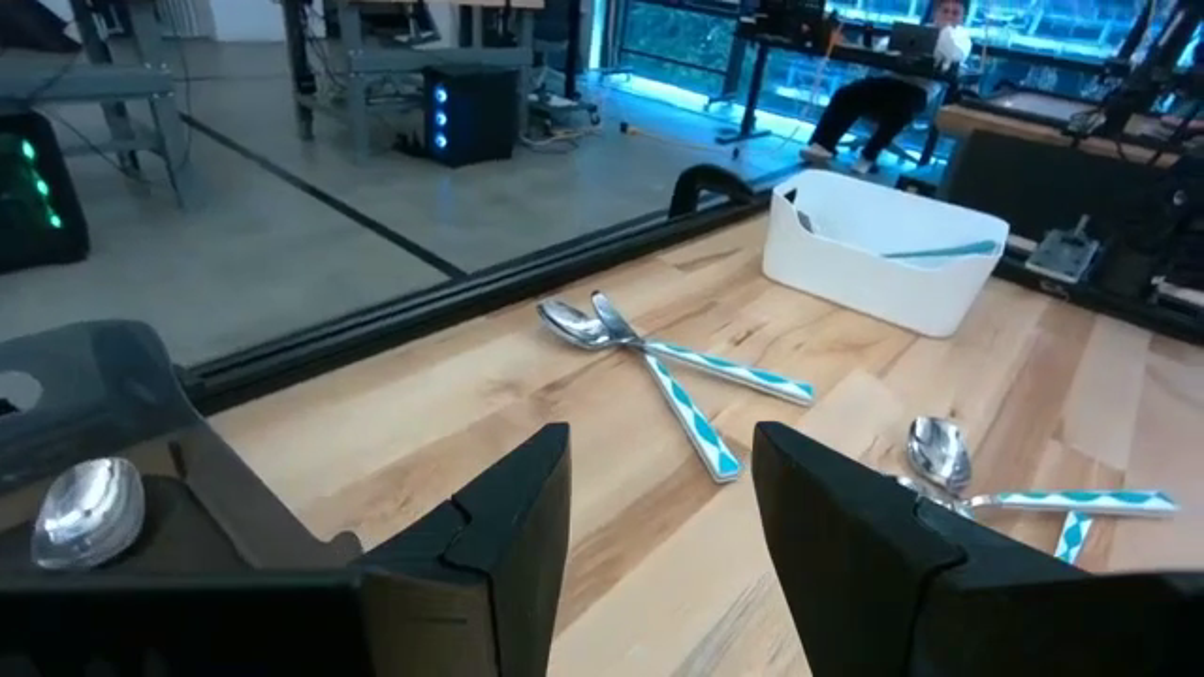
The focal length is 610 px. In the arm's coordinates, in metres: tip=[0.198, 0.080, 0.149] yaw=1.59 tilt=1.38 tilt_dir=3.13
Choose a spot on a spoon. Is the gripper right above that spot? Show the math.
Spoon: pixel (95, 504)
Where the gripper would land: below the image
Offset right in the image ~ -0.206 m
Offset up in the image ~ 0.096 m
Image right, in the arm's axes = (cos(yaw), sin(yaw)) = (cos(1.59), sin(1.59)) = (-0.019, 1.000)
Image up, in the arm's axes = (-sin(yaw), cos(yaw)) = (-1.000, -0.019)
Move = offset right * image right + offset up * image up = -0.206 * (-0.019, 1.000) + 0.096 * (-1.000, -0.019) = (-0.092, -0.208) m
Goal = tip + move = (0.198, 0.080) + (-0.092, -0.208) = (0.106, -0.128) m
Length of the move = sqrt((-0.092)**2 + (-0.208)**2) = 0.227 m
Lined up (within 0.02 m)? 0.227 >= 0.02, so no
